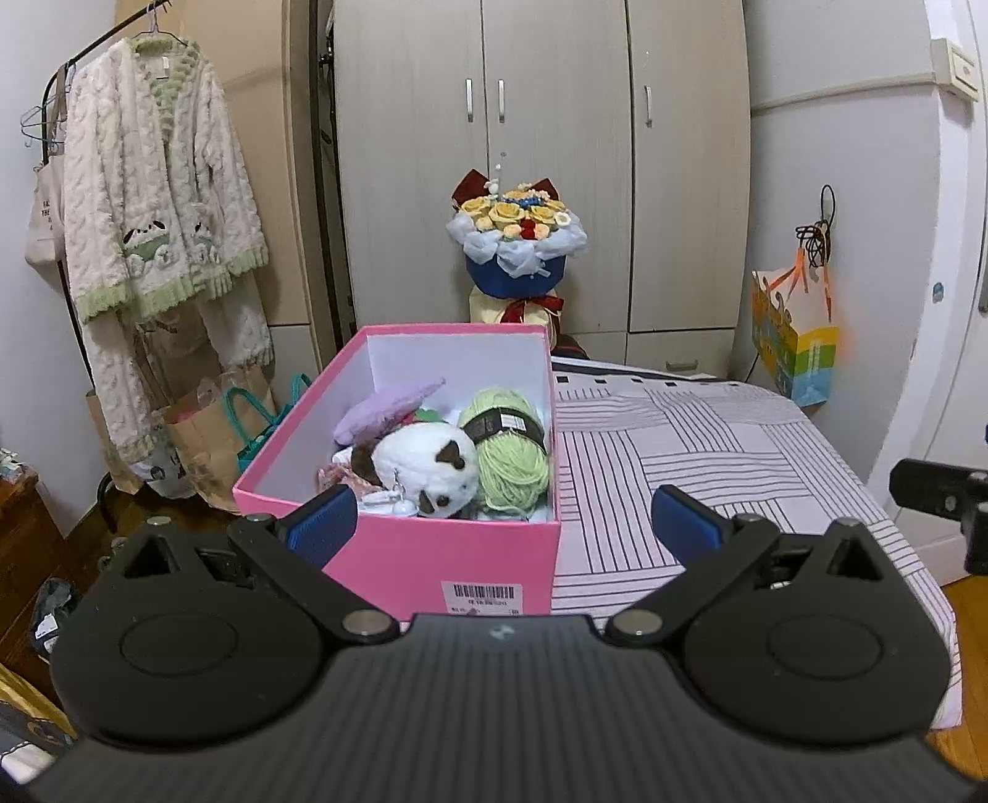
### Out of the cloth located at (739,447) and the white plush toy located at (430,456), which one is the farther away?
the cloth

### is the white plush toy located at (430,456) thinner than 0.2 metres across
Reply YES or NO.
YES

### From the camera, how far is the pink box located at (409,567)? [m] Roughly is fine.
0.26 metres

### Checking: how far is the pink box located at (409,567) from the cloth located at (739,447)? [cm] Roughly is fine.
39 centimetres

